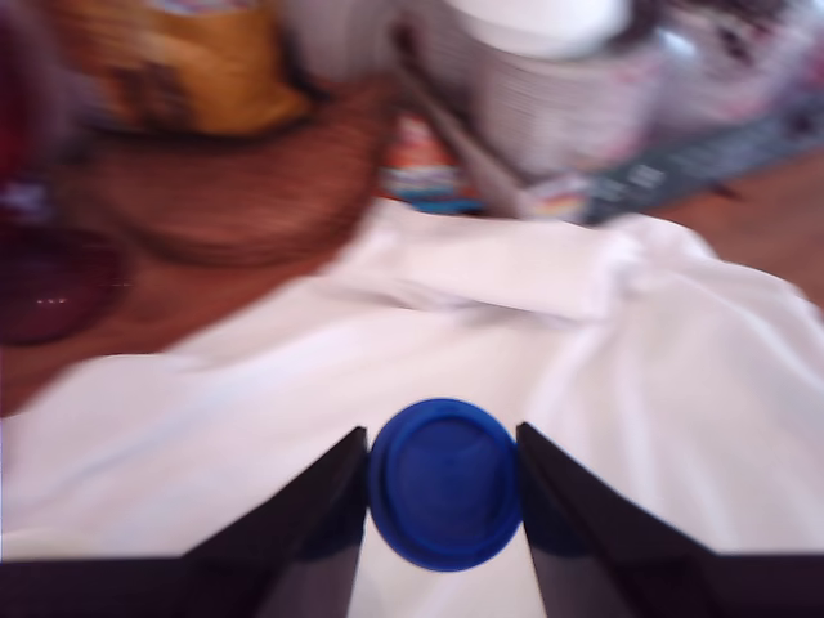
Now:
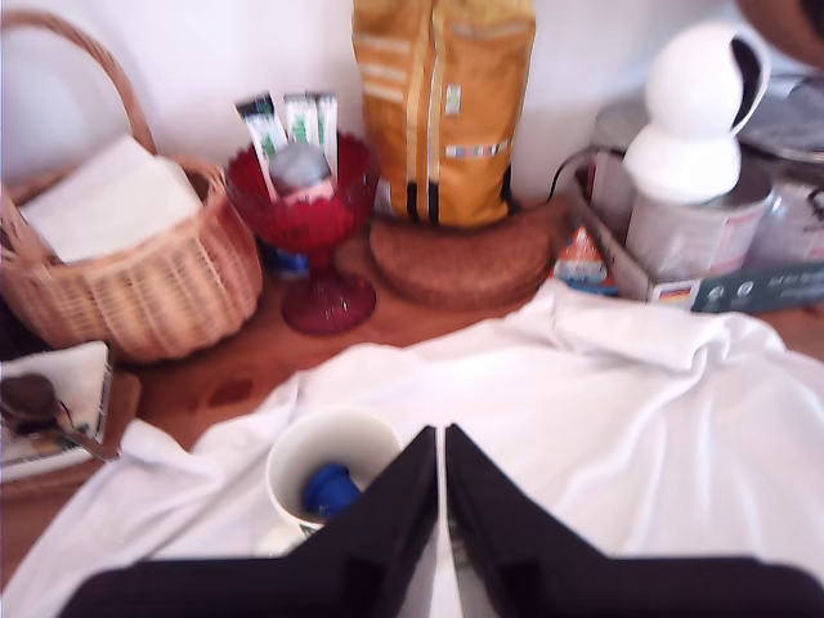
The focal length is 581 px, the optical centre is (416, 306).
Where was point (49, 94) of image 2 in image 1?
out of view
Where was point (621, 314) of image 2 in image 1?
[490, 243]
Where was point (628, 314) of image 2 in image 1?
[500, 242]
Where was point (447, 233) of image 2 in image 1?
[219, 149]
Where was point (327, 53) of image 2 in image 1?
out of view
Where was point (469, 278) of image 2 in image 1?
[263, 217]
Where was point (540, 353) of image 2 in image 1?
[382, 320]
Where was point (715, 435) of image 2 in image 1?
[643, 406]
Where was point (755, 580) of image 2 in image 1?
on the gripper
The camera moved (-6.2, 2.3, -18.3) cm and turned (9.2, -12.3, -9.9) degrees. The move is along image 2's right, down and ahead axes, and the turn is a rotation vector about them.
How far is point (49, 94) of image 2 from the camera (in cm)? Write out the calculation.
Same point in image 1: out of view, so can't triangulate
Depth by eye ≈ 53.5 cm
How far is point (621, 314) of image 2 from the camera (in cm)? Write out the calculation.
Same point in image 1: (490, 243)
Lens distortion: small
Without the rotation = (490, 243) rotated by (-9.2, 12.3, 9.9) degrees = (624, 361)
Shift in y = 361 - 314 = 47 px
Pixels from centre = 361 - 306 = 55 px
Depth = (focal length * move down - pixels from centre * move ahead) / shift = (581 * 2.3 - 55 * (-18.3)) / 47 = (1336.3 - (-1006.5)) / 47 = 2342.8 / 47 = 49.8 cm
